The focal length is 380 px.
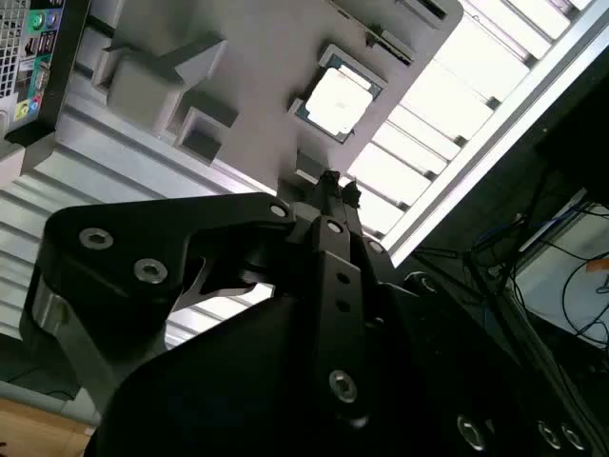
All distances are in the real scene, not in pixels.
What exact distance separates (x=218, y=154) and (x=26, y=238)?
24.1 cm

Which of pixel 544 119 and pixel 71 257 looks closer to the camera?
pixel 71 257

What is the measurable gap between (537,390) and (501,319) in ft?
3.724

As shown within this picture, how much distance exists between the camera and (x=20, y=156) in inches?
11.26

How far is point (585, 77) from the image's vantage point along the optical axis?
1.084 m

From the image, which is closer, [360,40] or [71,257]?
[71,257]

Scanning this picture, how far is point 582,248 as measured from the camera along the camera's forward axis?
1228 mm

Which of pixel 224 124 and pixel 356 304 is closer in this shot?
pixel 356 304

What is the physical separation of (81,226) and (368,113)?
10.95 inches

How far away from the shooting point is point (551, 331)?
1.586 metres

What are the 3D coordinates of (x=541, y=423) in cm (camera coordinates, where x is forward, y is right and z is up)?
(7.9, 5.1, -4.2)

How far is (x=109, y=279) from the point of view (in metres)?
0.069

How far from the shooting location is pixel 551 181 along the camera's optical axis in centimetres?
122.2

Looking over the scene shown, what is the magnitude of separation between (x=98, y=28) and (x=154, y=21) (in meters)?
0.048

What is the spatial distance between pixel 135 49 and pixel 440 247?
1.301m

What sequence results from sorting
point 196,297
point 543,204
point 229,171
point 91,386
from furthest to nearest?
point 543,204 > point 229,171 > point 196,297 > point 91,386

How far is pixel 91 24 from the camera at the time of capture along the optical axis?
291 mm

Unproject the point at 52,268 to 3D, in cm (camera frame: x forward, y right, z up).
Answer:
(7.1, -4.7, -0.8)

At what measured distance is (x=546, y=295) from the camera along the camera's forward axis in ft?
4.416

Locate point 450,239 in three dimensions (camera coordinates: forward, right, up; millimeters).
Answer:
(1387, 543, -47)

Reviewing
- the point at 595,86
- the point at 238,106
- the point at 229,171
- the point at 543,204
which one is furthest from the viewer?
the point at 543,204

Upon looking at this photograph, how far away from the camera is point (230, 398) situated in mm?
60

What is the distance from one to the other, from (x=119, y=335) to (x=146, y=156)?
312 mm
